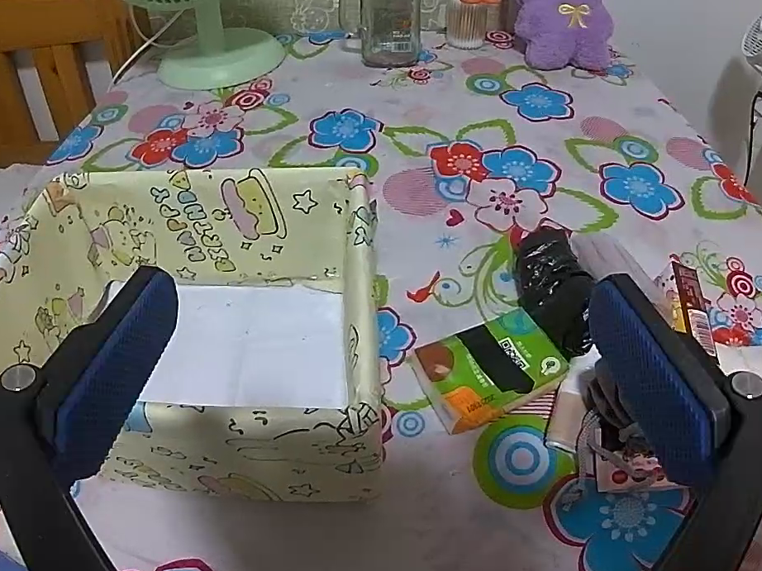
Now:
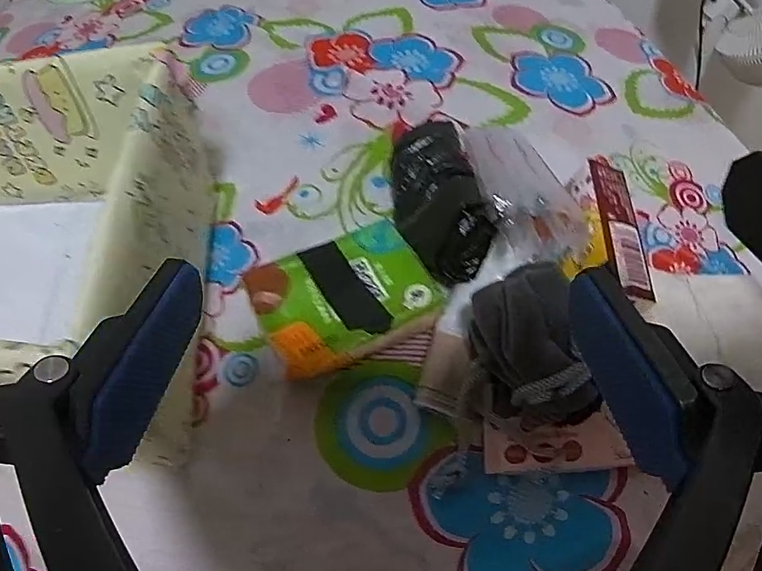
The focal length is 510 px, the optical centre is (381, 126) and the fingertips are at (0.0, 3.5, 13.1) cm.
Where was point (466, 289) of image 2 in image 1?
[582, 360]
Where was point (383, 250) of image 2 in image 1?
[522, 332]
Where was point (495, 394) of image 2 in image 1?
[604, 435]
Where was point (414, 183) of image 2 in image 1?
[539, 280]
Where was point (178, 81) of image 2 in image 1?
[370, 199]
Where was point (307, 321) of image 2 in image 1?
[470, 386]
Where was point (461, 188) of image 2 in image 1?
[583, 286]
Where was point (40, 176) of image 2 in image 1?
[220, 264]
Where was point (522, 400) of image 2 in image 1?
[628, 436]
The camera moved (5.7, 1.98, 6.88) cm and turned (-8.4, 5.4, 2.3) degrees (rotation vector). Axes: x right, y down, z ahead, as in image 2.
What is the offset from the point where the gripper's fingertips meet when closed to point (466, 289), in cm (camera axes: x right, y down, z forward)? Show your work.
Same point in image 1: (582, 360)
Lens distortion: too large to triangulate
Depth by eye ≈ 21.4 cm
Right of the camera ≈ 3.7 cm
Down from the camera ≈ 7.2 cm
Offset = (right, down, depth) − fingertips = (3.7, 7.2, 21.4) − (0.0, 3.5, 13.1) = (3.7, 3.7, 8.3) cm
Would closing now pinch that exact spot? no
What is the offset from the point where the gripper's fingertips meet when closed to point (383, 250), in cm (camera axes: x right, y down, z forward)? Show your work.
Same point in image 1: (522, 332)
Lens distortion: too large to triangulate
Depth by eye ≈ 21.8 cm
Right of the camera = (x − centre x) × depth ÷ focal length = (383 − 381) × 21.8 ÷ 510 = 0.1 cm
Down from the camera = (y − centre y) × depth ÷ focal length = (250 − 126) × 21.8 ÷ 510 = 5.3 cm
Offset = (right, down, depth) − fingertips = (0.1, 5.3, 21.8) − (0.0, 3.5, 13.1) = (0.1, 1.8, 8.7) cm
Would closing now pinch that exact spot? no
